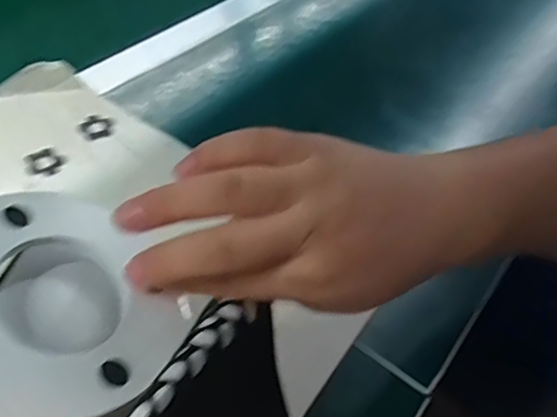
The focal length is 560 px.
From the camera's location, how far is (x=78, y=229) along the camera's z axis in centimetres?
22.8

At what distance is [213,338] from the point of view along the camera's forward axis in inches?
8.46

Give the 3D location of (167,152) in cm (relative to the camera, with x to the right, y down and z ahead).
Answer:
(-8.7, -4.4, 44.2)

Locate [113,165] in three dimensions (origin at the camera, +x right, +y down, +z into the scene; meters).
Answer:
(-0.126, -0.033, 0.431)

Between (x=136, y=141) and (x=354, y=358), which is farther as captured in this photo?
(x=136, y=141)

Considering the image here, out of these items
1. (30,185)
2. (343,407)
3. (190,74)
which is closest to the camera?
(343,407)

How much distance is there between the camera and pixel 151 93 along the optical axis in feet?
1.662

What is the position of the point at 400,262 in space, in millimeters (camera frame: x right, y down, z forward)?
(50, 22, 230)

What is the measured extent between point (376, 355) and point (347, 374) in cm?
2.3

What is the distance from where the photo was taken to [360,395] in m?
0.336

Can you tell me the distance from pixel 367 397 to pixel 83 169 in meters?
0.262

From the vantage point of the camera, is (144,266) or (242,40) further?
(242,40)

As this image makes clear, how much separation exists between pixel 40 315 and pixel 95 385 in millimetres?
37

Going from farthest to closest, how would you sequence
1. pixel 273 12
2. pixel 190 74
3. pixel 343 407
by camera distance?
pixel 273 12, pixel 190 74, pixel 343 407

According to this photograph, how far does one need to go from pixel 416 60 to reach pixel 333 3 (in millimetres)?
117

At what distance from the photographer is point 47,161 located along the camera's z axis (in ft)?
1.395

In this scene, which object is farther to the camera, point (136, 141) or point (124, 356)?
point (136, 141)

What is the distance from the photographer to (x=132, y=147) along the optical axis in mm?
445

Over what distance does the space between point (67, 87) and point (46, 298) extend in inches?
12.40

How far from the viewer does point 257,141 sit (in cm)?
21.1

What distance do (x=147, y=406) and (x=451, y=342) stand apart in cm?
22.3

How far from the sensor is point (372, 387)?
0.340m

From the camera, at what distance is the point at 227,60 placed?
1.766ft
